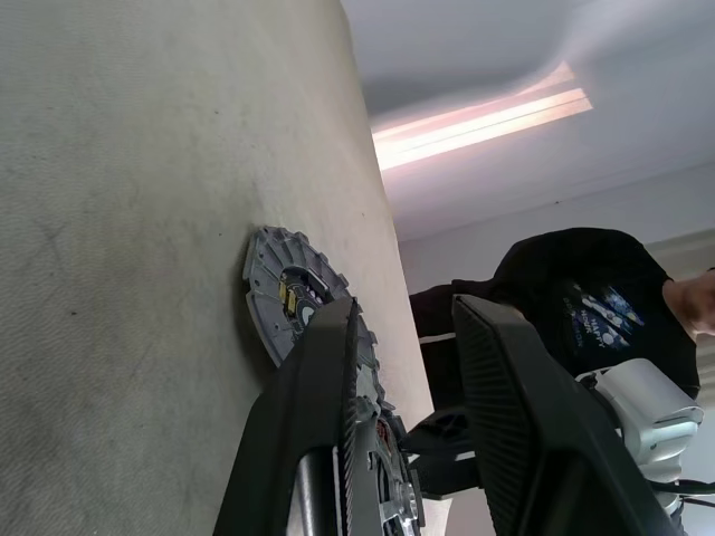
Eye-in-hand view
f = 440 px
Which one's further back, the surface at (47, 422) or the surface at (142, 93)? surface at (142, 93)
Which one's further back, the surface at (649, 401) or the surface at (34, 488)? surface at (649, 401)
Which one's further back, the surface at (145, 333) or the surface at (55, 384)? surface at (145, 333)
